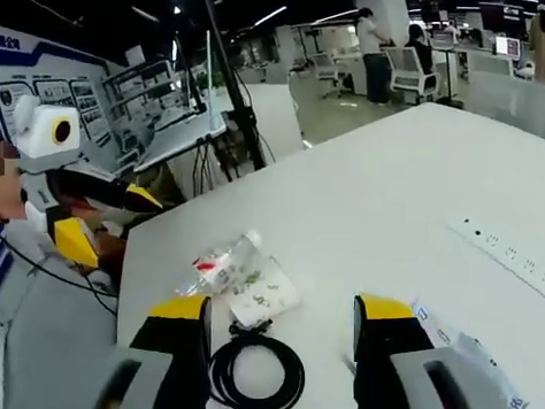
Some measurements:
Question: Which sits further from the lens, the cup near column 263, row 293 or the surface at column 179, row 193? Answer in a sentence.
Answer: The more distant is the surface at column 179, row 193.

Question: camera to the surface at column 239, row 200 distance pls
Tell me briefly.
Answer: Somewhere near 56 cm.

Question: Estimate depth: the coil near column 256, row 372. Answer in a sentence.
Answer: The camera is 24 cm from the coil near column 256, row 372.

Question: Is the surface at column 275, row 23 nearer the camera than the surface at column 308, row 294, or is it the reverse? Reply in plain English.
Answer: The surface at column 308, row 294, by the look of it.

Question: Is the surface at column 78, row 240 more than 6 cm from where the picture was taken? True or false?
Answer: true

Question: What depth would a depth sensor at the camera report for the surface at column 440, row 159? Answer in a sentence.
Answer: That's 47 cm.

Question: Less than 180 cm from the camera: is that where the surface at column 374, row 114 is? True or false?
Answer: false

